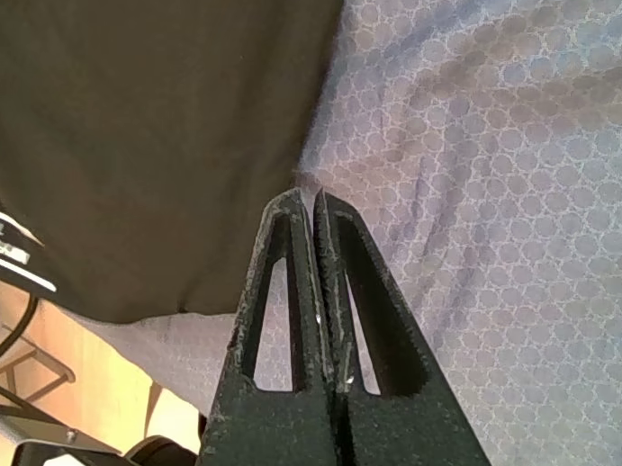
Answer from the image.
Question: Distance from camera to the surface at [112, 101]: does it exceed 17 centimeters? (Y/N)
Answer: Y.

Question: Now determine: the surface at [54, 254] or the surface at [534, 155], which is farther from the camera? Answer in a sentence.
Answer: The surface at [54, 254] is the more distant one.

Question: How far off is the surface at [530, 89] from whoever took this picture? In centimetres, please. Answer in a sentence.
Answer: The depth is 18.7 centimeters.

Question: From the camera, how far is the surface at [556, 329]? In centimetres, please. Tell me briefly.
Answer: Somewhere near 21.3 centimeters.

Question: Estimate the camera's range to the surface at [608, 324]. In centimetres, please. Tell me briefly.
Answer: Roughly 20.4 centimeters from the viewpoint.

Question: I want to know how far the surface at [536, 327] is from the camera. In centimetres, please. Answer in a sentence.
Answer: It's 21.7 centimeters away.

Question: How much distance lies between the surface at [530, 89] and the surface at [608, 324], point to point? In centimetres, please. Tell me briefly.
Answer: roughly 8.3 centimeters

